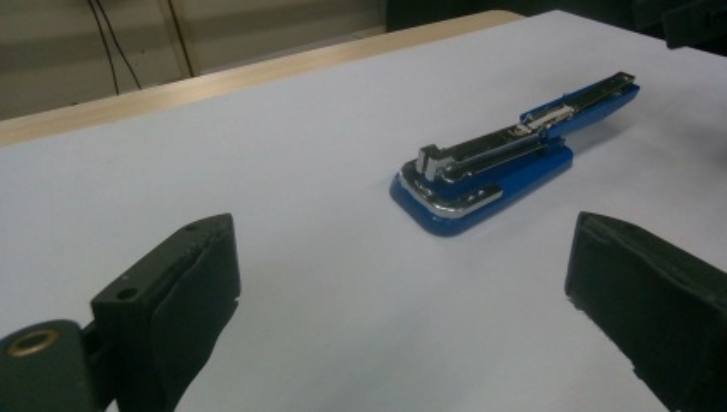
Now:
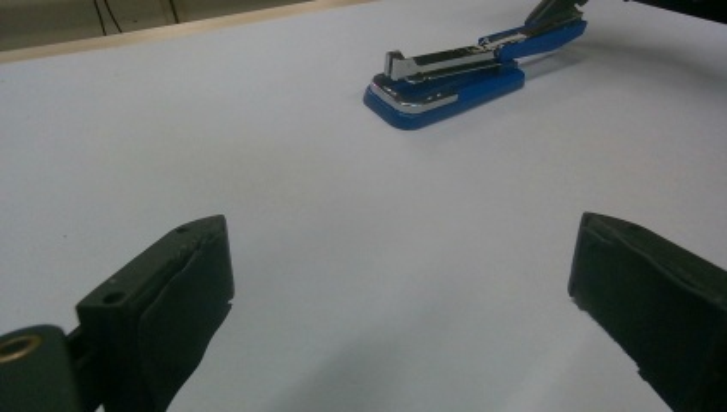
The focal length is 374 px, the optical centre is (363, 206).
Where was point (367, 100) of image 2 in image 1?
[396, 195]
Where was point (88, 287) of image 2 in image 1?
out of view
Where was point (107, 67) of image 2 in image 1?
[101, 152]
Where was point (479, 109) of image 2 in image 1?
[525, 200]
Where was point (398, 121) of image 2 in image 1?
[434, 226]
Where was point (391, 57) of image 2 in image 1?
[426, 155]
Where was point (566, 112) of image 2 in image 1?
[626, 202]
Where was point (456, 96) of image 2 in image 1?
[501, 193]
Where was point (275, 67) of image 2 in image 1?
[287, 146]
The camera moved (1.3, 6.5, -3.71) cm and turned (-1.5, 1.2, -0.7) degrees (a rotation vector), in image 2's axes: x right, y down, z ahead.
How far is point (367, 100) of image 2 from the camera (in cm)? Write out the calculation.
In image 1: (396, 195)
Lens distortion: small
Without the rotation = (396, 195) rotated by (1.5, -1.2, 0.7) degrees = (388, 186)
Parallax in y = 186 - 100 = 86 px
Pixels from centre = 186 - 206 = -20 px
Depth = (focal length * move down - pixels from centre * move ahead) / parallax = (374 * 6.5 - (-20) * (-3.71)) / 86 = (2431 - 74.2) / 86 = 2356.8 / 86 = 27.4 cm
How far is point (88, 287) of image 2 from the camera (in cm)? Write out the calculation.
In image 1: out of view, so can't triangulate
Estimated depth: about 16.1 cm
